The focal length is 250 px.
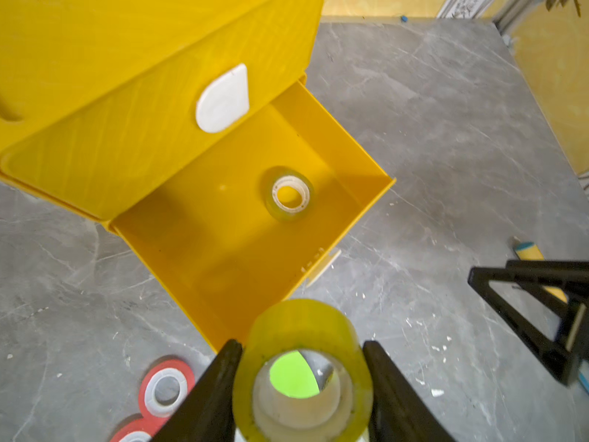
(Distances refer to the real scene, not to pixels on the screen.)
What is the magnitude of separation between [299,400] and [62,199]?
134mm

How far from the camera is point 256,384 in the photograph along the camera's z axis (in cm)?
7.7

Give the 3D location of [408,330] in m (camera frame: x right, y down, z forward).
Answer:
(0.147, 0.131, 0.317)

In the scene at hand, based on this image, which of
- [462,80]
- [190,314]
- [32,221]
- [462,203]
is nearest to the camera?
[190,314]

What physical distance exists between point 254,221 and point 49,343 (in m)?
0.24

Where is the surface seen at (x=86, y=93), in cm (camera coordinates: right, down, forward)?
(-8.0, -4.6, 9.4)

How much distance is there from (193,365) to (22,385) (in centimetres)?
15.6

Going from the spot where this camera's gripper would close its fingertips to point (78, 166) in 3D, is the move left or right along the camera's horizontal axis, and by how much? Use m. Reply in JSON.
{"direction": "left", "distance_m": 0.097}

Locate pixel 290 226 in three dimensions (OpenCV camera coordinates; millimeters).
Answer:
(-4, 5, 246)

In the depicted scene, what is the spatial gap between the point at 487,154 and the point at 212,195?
457 mm

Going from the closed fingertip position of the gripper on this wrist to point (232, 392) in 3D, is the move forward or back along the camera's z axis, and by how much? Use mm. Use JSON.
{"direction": "back", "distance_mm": 20}

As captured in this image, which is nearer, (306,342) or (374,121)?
(306,342)

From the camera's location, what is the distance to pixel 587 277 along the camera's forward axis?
0.468 feet

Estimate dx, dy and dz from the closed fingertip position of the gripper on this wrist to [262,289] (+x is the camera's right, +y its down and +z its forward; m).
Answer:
(-0.030, 0.009, 0.128)

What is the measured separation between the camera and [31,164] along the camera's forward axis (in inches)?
3.68

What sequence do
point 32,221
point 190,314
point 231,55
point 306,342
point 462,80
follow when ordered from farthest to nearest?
point 462,80
point 32,221
point 190,314
point 231,55
point 306,342

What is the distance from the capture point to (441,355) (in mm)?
315

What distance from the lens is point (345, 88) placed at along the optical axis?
408mm

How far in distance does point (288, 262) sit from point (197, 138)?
0.13m

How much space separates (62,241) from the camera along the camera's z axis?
283 mm

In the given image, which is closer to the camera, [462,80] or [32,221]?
[32,221]

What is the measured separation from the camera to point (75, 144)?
10.2cm

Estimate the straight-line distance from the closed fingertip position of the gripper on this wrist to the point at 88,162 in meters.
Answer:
0.12

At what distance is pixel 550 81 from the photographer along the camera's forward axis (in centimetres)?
50.8

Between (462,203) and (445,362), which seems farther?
(462,203)

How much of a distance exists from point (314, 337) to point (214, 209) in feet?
0.61

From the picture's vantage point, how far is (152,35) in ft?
0.37
